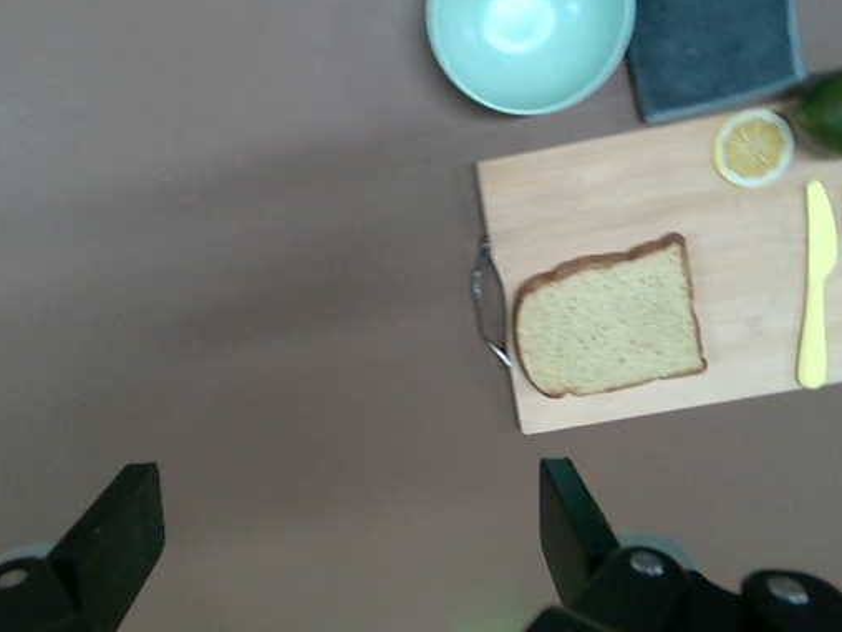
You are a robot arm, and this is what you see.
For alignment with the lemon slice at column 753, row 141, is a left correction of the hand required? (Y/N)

N.

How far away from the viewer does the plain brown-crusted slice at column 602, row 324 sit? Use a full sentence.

The image puts the plain brown-crusted slice at column 602, row 324 at a depth of 50.1 cm.

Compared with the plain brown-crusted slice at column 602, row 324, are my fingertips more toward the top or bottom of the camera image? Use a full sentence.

The fingertips are nearer the bottom of the camera image than the plain brown-crusted slice at column 602, row 324.

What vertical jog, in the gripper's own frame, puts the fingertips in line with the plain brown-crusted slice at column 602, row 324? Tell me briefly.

It's 4.8 cm down.

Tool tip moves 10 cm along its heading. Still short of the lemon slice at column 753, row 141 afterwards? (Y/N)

Y.

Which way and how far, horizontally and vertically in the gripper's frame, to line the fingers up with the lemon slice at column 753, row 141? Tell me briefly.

The gripper should go 28.2 cm right and 9.4 cm up.

